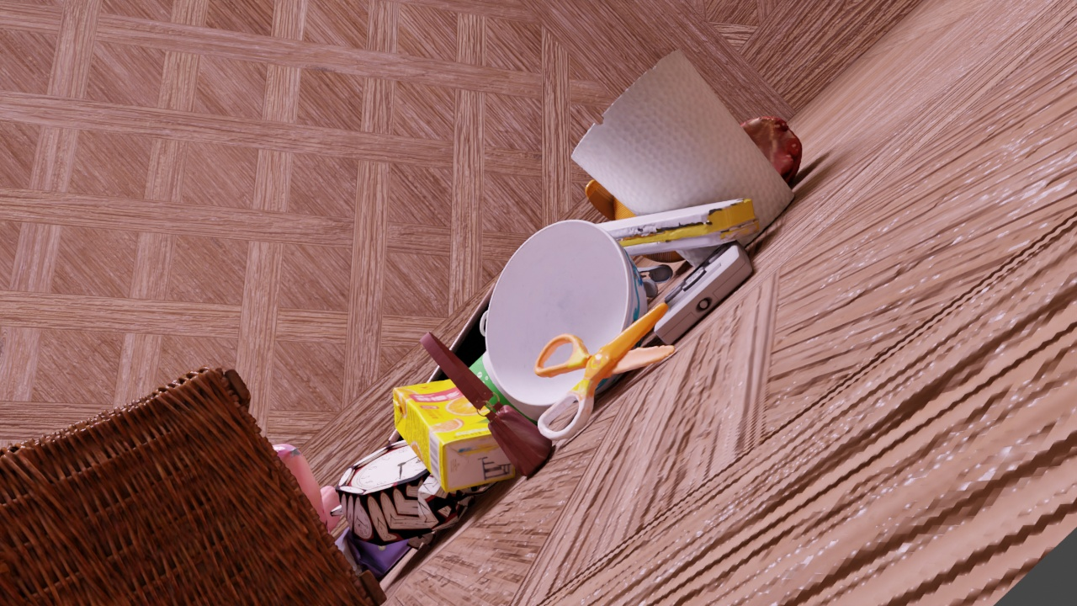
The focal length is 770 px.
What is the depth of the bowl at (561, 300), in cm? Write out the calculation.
Edge pixels: (622, 247), (491, 380)
Actual size: about 14.6 cm
Size in pixels = sqrt((622 - 491)^2 + (380 - 247)^2) = 187 px
Distance from the camera = focal length * actual size / size in pixels = 770 * 14.6 / 187 = 60.1 cm
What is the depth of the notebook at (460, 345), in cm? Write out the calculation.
Edge pixels: (493, 281), (402, 440)
Actual size: about 20.4 cm
Size in pixels = sqrt((493 - 402)^2 + (440 - 281)^2) = 183 px
Distance from the camera = focal length * actual size / size in pixels = 770 * 20.4 / 183 = 85.8 cm
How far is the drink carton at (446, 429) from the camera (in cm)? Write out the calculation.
Edge pixels: (424, 383), (473, 486)
Actual size: about 9.2 cm
Size in pixels = sqrt((473 - 424)^2 + (486 - 383)^2) = 114 px
Distance from the camera = focal length * actual size / size in pixels = 770 * 9.2 / 114 = 62.1 cm
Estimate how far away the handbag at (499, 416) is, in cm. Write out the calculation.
Edge pixels: (420, 339), (545, 464)
Actual size: about 12.3 cm
Size in pixels = sqrt((545 - 420)^2 + (464 - 339)^2) = 177 px
Distance from the camera = focal length * actual size / size in pixels = 770 * 12.3 / 177 = 53.5 cm
